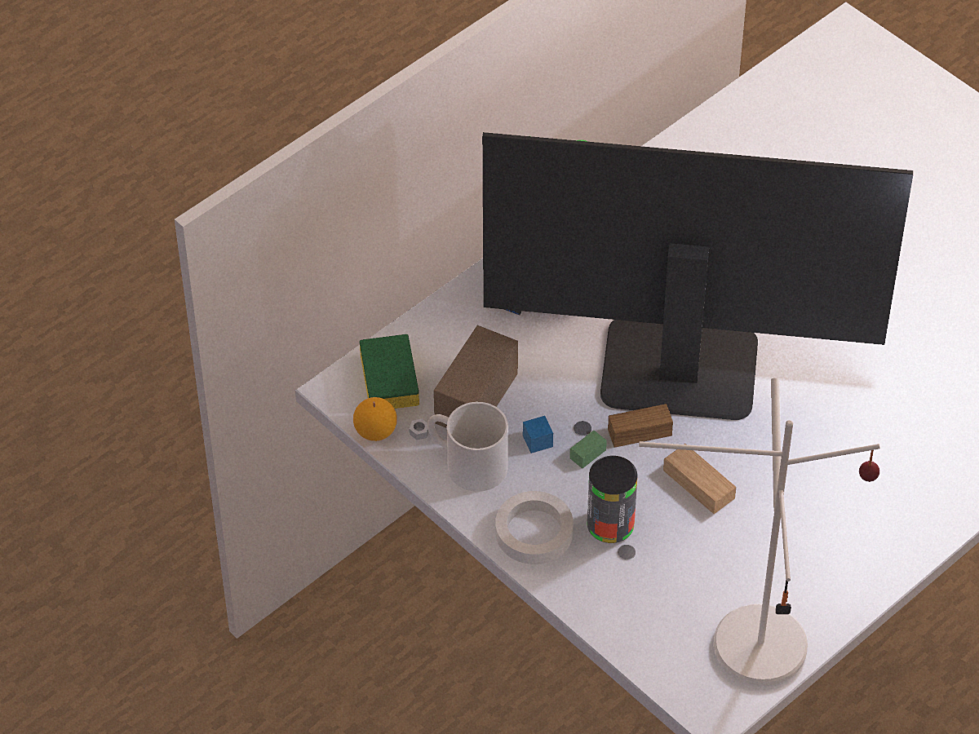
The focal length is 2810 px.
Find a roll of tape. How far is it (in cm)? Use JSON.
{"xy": [529, 550], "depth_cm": 385.7}
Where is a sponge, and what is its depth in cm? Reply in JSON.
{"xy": [390, 370], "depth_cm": 404.6}
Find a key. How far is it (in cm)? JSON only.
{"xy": [783, 607], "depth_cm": 345.2}
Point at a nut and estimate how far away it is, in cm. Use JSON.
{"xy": [418, 433], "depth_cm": 399.8}
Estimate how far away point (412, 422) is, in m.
4.011
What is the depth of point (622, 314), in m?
4.002
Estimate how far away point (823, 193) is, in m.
3.757
